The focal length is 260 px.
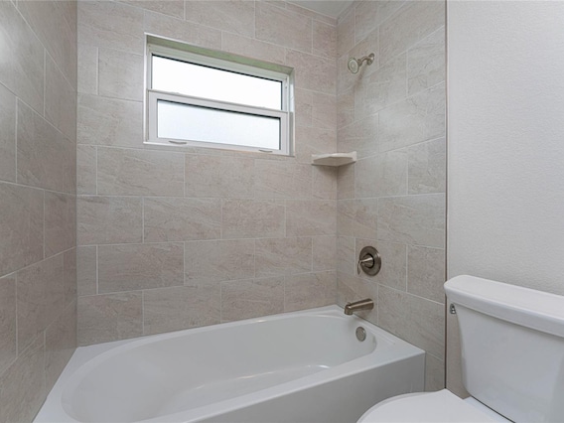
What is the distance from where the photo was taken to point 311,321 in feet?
5.57

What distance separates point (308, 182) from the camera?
1774mm

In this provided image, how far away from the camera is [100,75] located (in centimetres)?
132

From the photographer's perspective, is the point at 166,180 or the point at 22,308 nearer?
the point at 22,308

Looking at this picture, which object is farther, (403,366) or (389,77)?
(389,77)

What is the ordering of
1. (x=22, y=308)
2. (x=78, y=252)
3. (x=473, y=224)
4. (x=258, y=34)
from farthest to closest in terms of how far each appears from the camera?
1. (x=258, y=34)
2. (x=78, y=252)
3. (x=473, y=224)
4. (x=22, y=308)

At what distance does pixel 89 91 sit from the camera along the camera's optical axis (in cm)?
130

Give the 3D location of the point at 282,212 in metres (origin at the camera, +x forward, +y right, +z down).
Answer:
(1.70, 0.00, 0.01)

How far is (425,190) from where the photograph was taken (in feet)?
4.03

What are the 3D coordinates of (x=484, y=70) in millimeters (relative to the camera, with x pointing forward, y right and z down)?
(1004, 788, -548)

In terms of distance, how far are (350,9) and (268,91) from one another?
2.46 feet

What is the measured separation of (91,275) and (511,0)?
2.12 meters

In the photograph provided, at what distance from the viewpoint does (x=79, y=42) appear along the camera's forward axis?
1289mm

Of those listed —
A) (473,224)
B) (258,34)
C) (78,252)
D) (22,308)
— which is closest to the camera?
(22,308)

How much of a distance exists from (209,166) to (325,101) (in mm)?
941

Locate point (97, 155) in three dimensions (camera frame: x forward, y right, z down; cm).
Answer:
(132, -93, -28)

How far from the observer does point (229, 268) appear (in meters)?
1.58

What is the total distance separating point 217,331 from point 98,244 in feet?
2.60

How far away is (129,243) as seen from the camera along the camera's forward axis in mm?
1378

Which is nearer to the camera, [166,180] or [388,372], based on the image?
[388,372]

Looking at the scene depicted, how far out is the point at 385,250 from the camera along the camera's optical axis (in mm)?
1452

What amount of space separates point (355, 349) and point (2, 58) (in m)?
1.91

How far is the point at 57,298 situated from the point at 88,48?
120 cm
